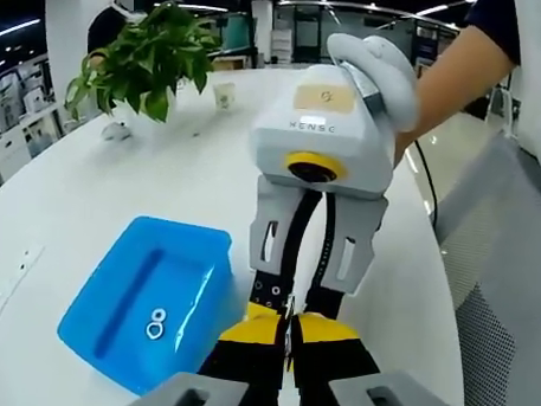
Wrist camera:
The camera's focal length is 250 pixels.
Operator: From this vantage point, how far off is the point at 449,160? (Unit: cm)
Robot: 204.8 cm.
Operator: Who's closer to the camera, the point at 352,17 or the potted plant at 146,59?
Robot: The potted plant at 146,59.
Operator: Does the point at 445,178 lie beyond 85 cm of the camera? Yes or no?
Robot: Yes.
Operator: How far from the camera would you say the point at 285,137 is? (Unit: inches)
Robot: 4.0 in.
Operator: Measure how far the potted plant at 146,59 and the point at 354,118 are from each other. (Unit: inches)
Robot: 18.6 in.
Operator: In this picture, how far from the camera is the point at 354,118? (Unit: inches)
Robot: 3.6 in.
